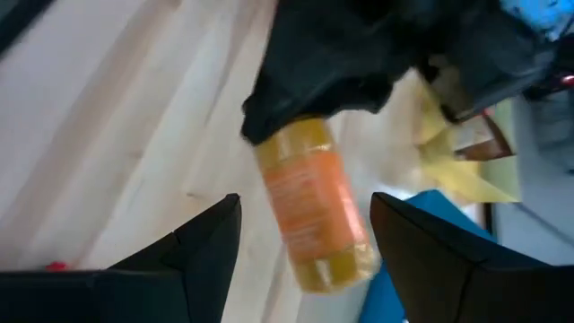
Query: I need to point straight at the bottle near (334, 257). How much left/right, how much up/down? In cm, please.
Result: 1.4 cm to the right, then 4.3 cm down
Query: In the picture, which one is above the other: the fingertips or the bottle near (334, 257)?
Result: the fingertips
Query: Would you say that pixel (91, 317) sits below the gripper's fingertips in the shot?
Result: yes
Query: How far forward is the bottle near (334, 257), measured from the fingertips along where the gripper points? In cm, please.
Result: 2.6 cm
